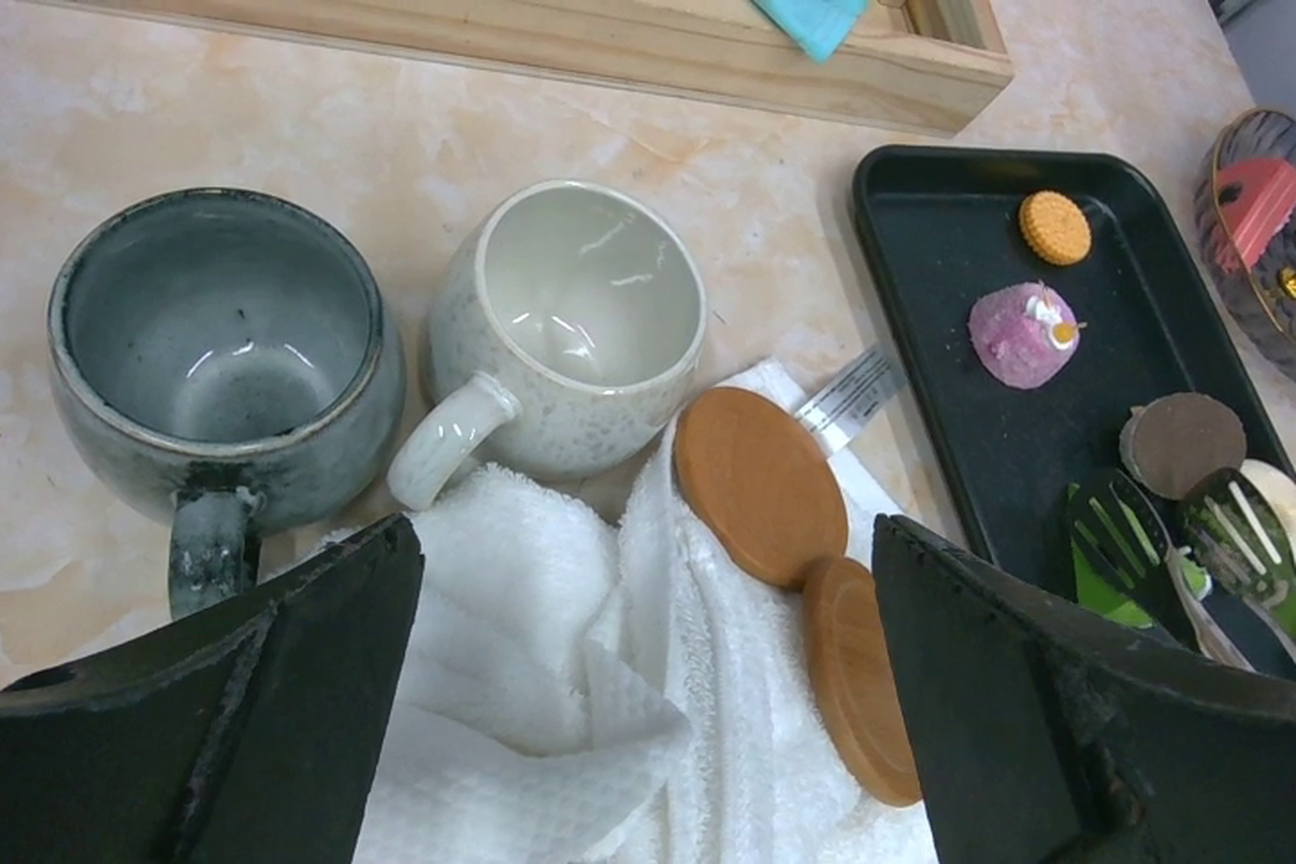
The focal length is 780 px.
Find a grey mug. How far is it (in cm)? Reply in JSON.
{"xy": [220, 351], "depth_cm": 27.6}
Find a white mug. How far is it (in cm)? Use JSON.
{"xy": [562, 315], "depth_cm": 32.1}
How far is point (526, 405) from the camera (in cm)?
24.0
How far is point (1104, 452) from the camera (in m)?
0.43
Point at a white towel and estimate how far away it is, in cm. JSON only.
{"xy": [535, 719], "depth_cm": 21.4}
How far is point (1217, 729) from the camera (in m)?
0.06
